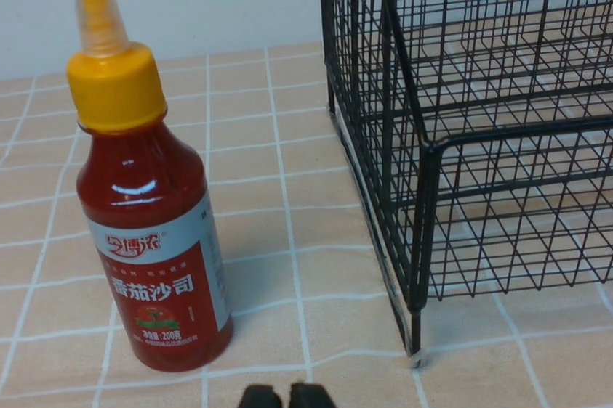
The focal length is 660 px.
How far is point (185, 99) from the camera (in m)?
0.51
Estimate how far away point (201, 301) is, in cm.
28.4
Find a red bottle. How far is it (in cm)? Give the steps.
Location: (142, 194)
Opposite edges: (81, 203), (202, 163)
Apparent size = sqrt((202 - 81)^2 + (203 - 163)^2) = 127 px
Actual size: about 4.9 cm
Distance from the camera = focal length * actual size / apparent size = 660 * 4.9 / 127 = 25.5 cm
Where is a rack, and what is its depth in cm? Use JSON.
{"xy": [534, 111], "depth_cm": 44.4}
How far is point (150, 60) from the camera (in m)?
0.23
